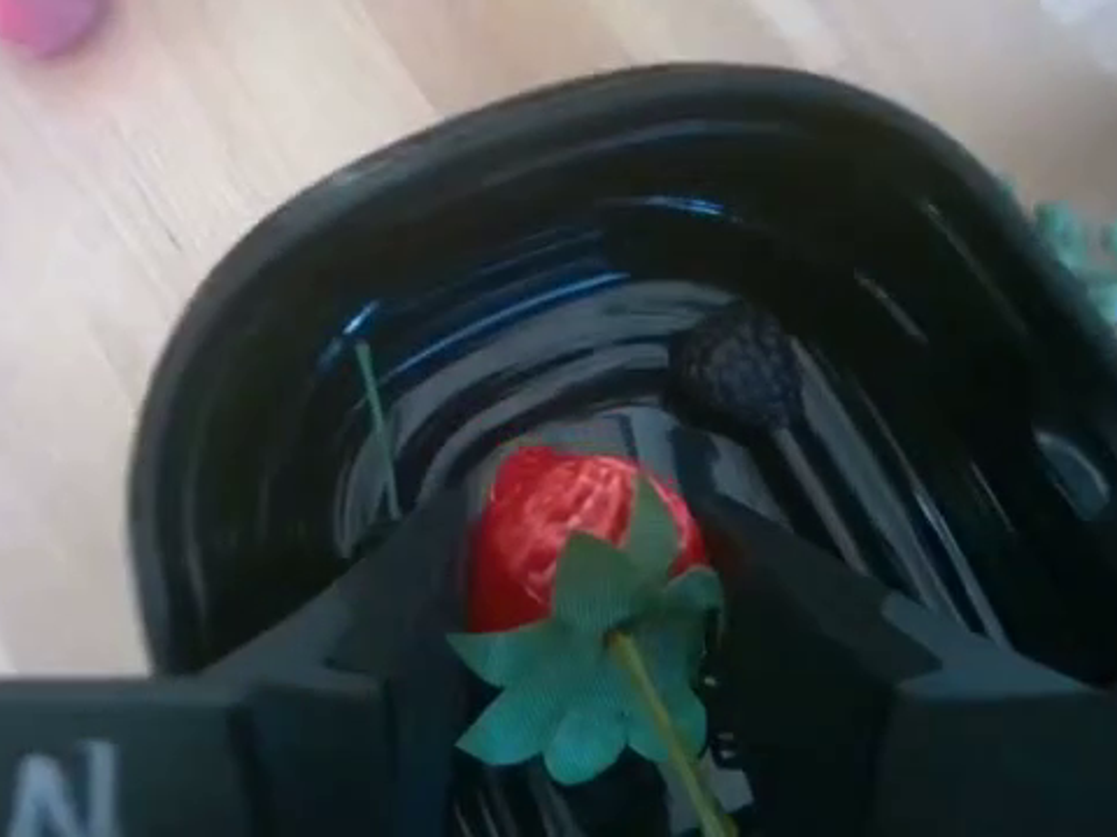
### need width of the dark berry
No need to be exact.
3 cm.

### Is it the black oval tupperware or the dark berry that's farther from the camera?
The dark berry.

